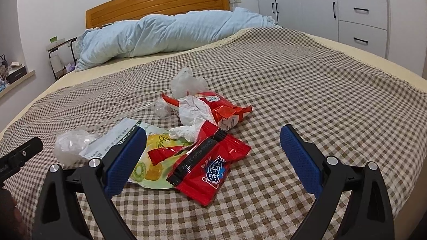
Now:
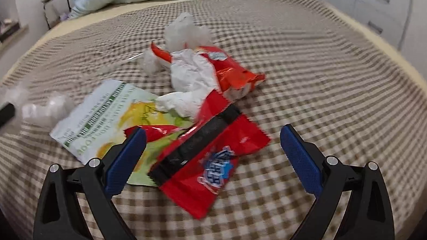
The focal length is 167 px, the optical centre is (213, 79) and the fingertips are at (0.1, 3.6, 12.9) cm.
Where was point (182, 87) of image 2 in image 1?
[188, 122]
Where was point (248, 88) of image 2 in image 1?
[238, 118]
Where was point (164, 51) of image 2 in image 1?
[172, 98]
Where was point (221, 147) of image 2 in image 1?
[216, 157]
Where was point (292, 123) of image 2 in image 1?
[273, 138]
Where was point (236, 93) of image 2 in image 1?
[227, 122]
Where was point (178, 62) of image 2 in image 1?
[184, 105]
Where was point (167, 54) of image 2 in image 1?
[175, 100]
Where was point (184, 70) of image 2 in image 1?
[188, 110]
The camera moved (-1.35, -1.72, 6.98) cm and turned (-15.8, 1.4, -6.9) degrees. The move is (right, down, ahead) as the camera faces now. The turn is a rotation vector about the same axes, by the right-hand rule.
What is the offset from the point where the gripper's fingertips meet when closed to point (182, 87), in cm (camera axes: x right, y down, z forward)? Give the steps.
In image 1: (188, 122)
Lens distortion: too large to triangulate
Estimated depth: about 17.6 cm
Right of the camera = (x - centre x) * depth / focal length = (182 - 213) * 17.6 / 167 = -3.3 cm
Down from the camera = (y - centre y) * depth / focal length = (87 - 79) * 17.6 / 167 = 0.8 cm
From the fingertips = (right, down, depth) - fingertips = (-3.3, 0.8, 17.6) - (0.1, 3.6, 12.9) = (-3.4, -2.8, 4.7) cm
Is that point where the fingertips would close? no
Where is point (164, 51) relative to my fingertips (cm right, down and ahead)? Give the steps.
In image 1: (172, 98)
Lens distortion: small
Corrected for the turn = (172, 98) rotated by (15.8, -1.4, 6.9) degrees = (168, 46)
Parallax in y = 46 - 51 = -5 px, too small to triangulate
Estimated depth: about 19.7 cm
Right of the camera: about -6.1 cm
Down from the camera: about -3.4 cm
From the fingertips = (right, down, depth) - fingertips = (-6.1, -3.4, 19.7) - (0.1, 3.6, 12.9) = (-6.2, -7.0, 6.8) cm
Is that point where the fingertips would close? no
